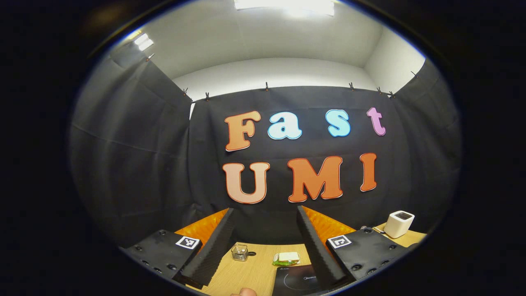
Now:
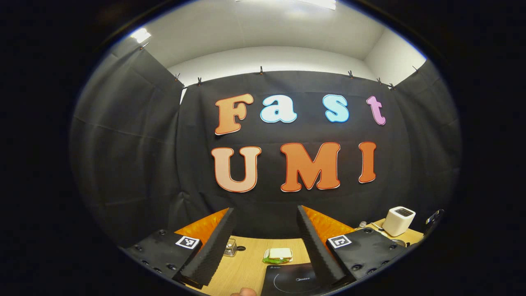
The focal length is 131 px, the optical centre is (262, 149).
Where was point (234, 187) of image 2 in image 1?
[245, 199]
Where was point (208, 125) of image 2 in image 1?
[218, 141]
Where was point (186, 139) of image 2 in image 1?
[197, 154]
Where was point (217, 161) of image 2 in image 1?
[228, 176]
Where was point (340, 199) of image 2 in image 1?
[343, 207]
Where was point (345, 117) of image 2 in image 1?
[347, 131]
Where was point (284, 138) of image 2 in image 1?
[290, 153]
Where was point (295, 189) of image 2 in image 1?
[301, 199]
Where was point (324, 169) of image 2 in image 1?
[327, 181]
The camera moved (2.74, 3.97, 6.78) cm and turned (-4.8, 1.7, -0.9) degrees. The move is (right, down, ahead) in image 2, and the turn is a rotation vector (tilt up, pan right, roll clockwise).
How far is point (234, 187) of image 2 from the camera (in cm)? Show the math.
Same point in image 1: (245, 199)
Lens distortion: too large to triangulate
Estimated depth ≈ 75.2 cm
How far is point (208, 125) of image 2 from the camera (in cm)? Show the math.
Same point in image 1: (218, 141)
Lens distortion: small
Without the rotation = (218, 141) rotated by (4.8, -1.7, 0.9) degrees = (213, 129)
Parallax in x = 213 − 208 = 5 px, too small to triangulate
Estimated depth ≈ 87.0 cm
